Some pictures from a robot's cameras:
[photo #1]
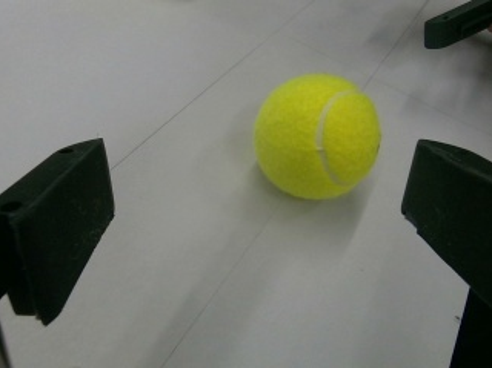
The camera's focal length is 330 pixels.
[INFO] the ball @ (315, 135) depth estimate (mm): 153
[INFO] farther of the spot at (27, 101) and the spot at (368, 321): spot at (27, 101)
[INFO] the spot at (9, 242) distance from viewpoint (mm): 60
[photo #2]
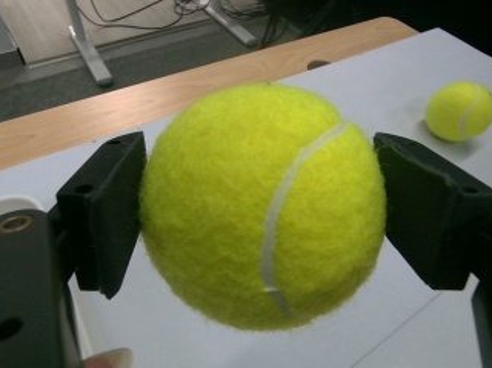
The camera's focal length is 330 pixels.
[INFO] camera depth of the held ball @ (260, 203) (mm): 60
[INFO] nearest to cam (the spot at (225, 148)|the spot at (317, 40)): spot at (225, 148)
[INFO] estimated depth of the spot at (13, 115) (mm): 1317
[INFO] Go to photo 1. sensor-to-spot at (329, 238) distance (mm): 188
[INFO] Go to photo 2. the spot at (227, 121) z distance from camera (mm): 67
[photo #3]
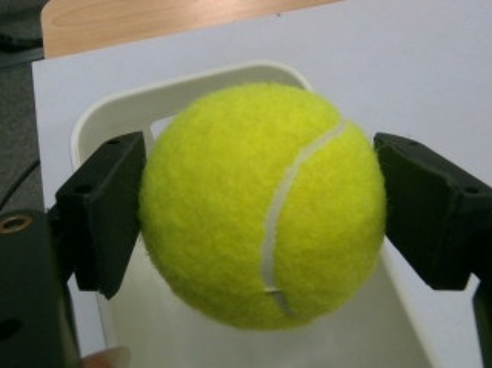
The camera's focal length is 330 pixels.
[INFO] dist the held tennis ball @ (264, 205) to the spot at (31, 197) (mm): 1096
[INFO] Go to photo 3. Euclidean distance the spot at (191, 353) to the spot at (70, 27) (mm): 300
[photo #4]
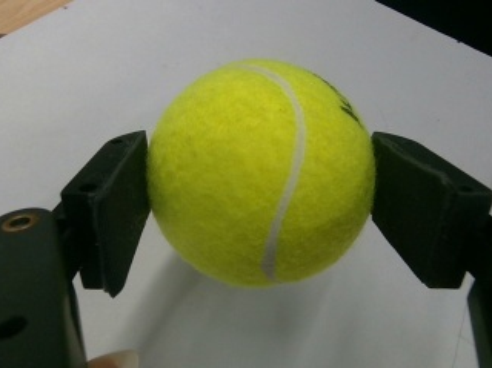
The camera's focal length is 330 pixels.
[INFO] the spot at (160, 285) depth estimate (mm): 141
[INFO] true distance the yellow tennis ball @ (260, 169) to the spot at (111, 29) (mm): 210
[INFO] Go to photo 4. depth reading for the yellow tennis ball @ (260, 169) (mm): 66
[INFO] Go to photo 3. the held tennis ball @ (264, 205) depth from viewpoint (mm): 60
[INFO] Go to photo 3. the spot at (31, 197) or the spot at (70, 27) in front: spot at (70, 27)
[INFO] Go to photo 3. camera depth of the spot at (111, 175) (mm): 76
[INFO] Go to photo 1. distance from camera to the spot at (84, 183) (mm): 80
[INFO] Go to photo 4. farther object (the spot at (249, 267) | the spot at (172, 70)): spot at (172, 70)
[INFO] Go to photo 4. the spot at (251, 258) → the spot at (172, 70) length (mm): 173
